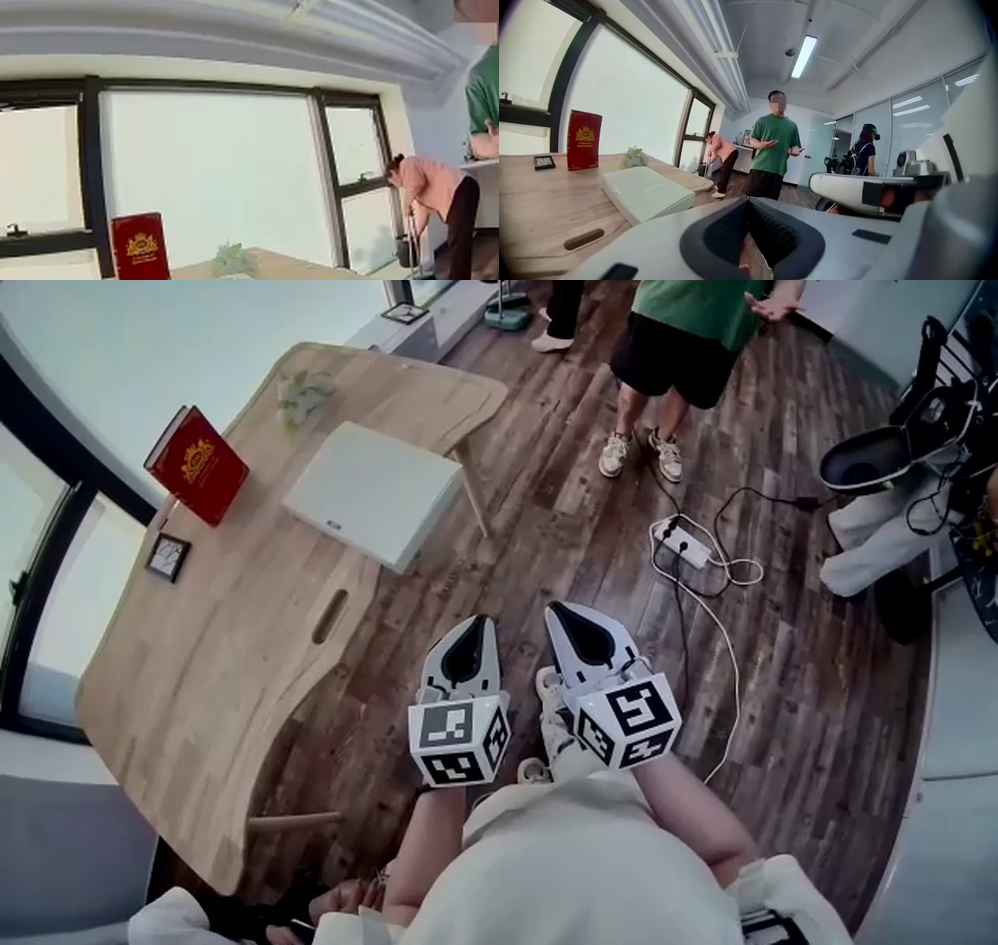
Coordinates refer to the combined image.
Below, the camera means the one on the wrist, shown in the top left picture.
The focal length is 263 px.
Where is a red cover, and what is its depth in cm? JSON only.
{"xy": [139, 254], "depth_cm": 83.8}
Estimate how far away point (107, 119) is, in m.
1.47
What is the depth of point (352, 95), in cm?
238.0
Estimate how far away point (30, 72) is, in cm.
119.8
